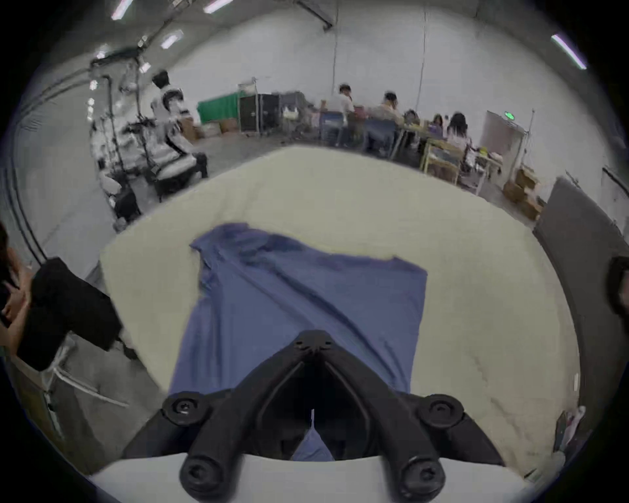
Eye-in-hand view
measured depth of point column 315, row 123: 3.46 metres
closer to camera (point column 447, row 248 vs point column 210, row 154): point column 447, row 248
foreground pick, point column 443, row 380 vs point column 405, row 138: point column 443, row 380
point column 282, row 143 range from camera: 3.52 metres
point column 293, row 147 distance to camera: 1.28 metres
